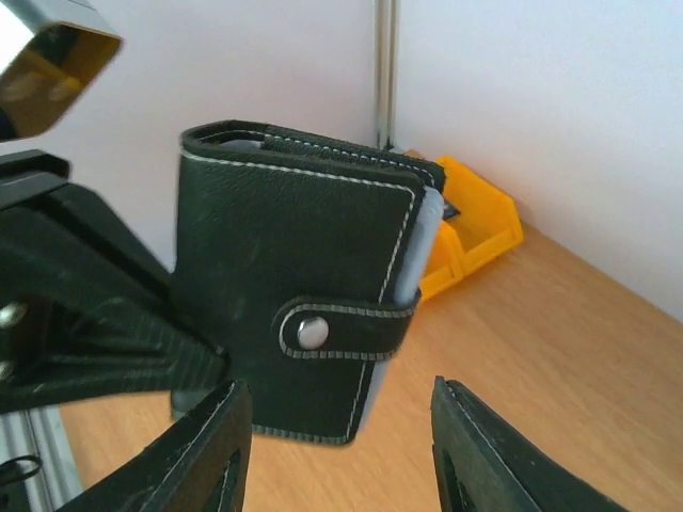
depth at point (89,43) (mm)	120
range to point (153,390) (mm)	138
point (188,40) distance from lens (mm)	525
